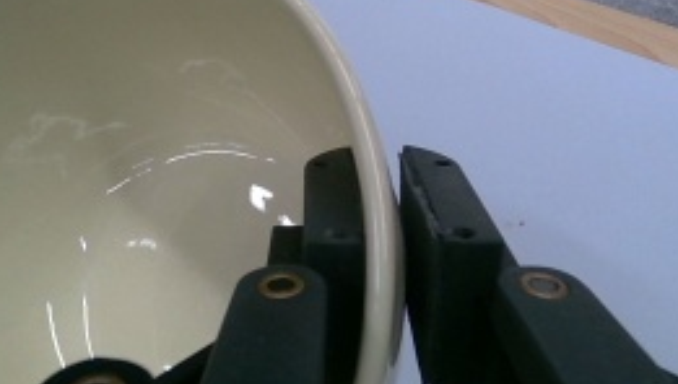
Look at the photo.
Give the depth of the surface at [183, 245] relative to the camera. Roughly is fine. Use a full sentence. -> The distance between the lens and the surface at [183, 245] is 18cm.
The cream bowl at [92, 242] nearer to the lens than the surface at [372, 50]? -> Yes
